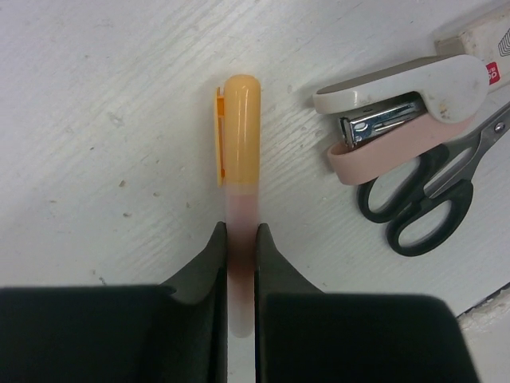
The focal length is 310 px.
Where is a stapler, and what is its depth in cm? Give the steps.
Position in the image: (399, 111)
Edges: (342, 135), (487, 91)
Span in pixels = √((487 − 342)² + (135 − 91)²) = 152 px
Actual span ≈ 6.1 cm
Depth = focal length × actual span ÷ span in pixels = 310 × 6.1 ÷ 152 = 12.4 cm
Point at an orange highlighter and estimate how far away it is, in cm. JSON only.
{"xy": [236, 108], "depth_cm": 11.6}
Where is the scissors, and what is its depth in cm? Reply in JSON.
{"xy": [415, 199], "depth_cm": 15.9}
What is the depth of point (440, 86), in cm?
12.1
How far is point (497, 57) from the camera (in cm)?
13.2
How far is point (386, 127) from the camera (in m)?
0.12
